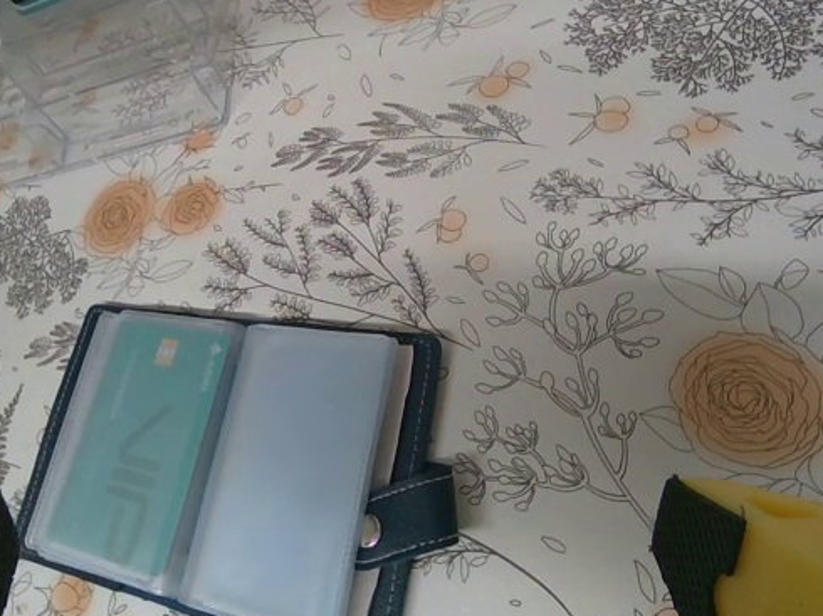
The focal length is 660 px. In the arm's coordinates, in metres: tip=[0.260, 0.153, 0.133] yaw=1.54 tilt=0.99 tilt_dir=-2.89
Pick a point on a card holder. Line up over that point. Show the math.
Card holder: at (330, 610)
Going straight down, the gripper lands at: (495, 562)
Error right in the image: about -0.046 m
Error up in the image: about -0.011 m
Image right, in the arm's axes = (cos(yaw), sin(yaw)) = (cos(1.54), sin(1.54)) = (0.031, 1.000)
Image up, in the arm's axes = (-sin(yaw), cos(yaw)) = (-1.000, 0.031)
Move = error right * image right + error up * image up = -0.046 * (0.031, 1.000) + (-0.011) * (-1.000, 0.031) = (0.010, -0.046) m
Goal = tip + move = (0.260, 0.153) + (0.010, -0.046) = (0.270, 0.107) m
Length of the move = sqrt(0.010^2 + (-0.046)^2) = 0.047 m
Lined up before the move (within 0.02 m)? 0.047 >= 0.02, so no
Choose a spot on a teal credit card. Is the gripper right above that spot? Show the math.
Teal credit card: at (125, 484)
Going straight down, the gripper lands at: (495, 562)
Error right in the image: about -0.126 m
Error up in the image: about 0.030 m
Image right, in the arm's axes = (cos(yaw), sin(yaw)) = (cos(1.54), sin(1.54)) = (0.031, 1.000)
Image up, in the arm's axes = (-sin(yaw), cos(yaw)) = (-1.000, 0.031)
Move = error right * image right + error up * image up = -0.126 * (0.031, 1.000) + 0.030 * (-1.000, 0.031) = (-0.034, -0.125) m
Goal = tip + move = (0.260, 0.153) + (-0.034, -0.125) = (0.226, 0.028) m
Length of the move = sqrt((-0.034)^2 + (-0.125)^2) = 0.130 m
Lined up (within 0.02 m)? 0.130 >= 0.02, so no
